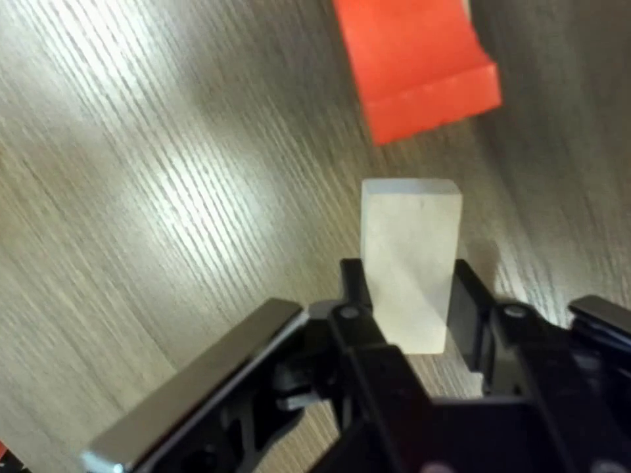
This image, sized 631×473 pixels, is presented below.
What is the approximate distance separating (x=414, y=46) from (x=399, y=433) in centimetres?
8.5

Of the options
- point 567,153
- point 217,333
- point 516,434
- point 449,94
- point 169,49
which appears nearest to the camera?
point 516,434

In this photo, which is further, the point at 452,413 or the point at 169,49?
the point at 169,49

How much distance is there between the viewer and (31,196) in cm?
20.6

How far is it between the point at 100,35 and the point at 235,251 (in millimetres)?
100

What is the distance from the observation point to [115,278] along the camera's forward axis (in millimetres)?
222

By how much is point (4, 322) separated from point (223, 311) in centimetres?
10.2

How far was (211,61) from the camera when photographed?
186mm

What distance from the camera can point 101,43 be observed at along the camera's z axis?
182mm

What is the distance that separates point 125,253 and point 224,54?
0.320 feet

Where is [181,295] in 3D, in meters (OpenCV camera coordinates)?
(-0.062, 0.027, 0.227)

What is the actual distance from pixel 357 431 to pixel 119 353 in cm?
18.7

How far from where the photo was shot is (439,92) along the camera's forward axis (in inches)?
4.17

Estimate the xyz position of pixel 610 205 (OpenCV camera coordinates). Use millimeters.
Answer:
(133, -14, 215)

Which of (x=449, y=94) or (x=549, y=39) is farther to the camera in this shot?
(x=549, y=39)

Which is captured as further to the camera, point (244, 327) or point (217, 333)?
point (217, 333)

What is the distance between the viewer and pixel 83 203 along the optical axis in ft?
0.682

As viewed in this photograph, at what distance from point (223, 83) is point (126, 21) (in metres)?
0.040

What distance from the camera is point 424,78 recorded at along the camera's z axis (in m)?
0.107

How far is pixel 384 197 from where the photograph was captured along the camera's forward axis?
14.9 cm

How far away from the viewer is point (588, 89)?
0.193 m

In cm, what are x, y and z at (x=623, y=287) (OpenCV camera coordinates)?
(15.1, 2.5, 23.3)

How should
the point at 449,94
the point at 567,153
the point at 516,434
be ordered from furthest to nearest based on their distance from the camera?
the point at 567,153, the point at 449,94, the point at 516,434
